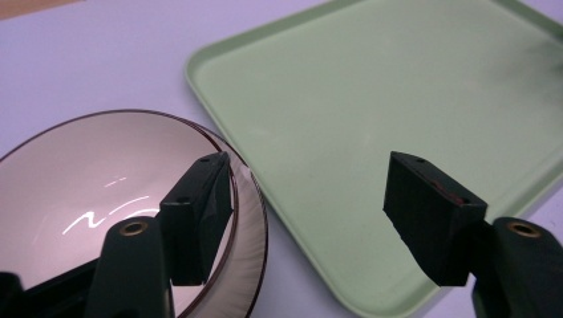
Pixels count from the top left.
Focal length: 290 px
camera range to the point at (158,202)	19.7 cm
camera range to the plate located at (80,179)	19.7 cm
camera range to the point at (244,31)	28.4 cm
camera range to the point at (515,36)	32.0 cm
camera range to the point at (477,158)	23.3 cm
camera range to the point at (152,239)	6.3 cm
